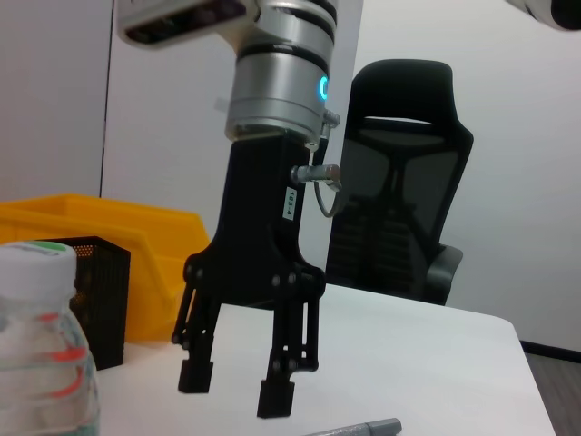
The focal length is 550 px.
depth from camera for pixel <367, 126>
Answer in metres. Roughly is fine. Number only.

1.84

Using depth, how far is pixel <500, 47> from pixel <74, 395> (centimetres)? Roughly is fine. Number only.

231

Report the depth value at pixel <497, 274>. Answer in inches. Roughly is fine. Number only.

93

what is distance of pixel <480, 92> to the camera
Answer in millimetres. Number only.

2246

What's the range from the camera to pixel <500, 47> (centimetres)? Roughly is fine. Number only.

220

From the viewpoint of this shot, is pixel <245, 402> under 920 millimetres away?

Yes

